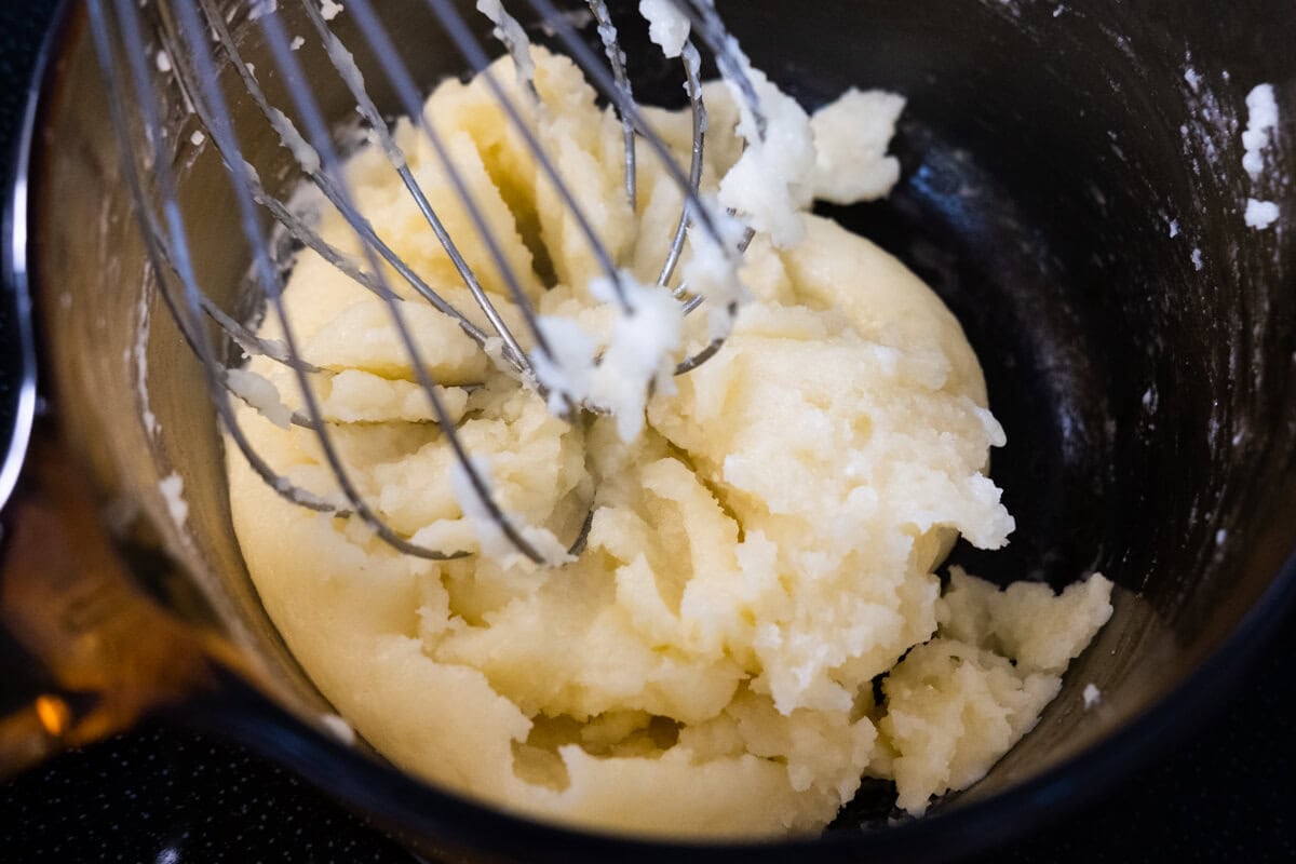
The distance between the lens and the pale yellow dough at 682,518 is 0.227 m.
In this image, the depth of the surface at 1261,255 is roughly 0.228 m.
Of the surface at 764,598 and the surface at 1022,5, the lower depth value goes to the surface at 764,598.
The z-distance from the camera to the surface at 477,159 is 0.248 m.
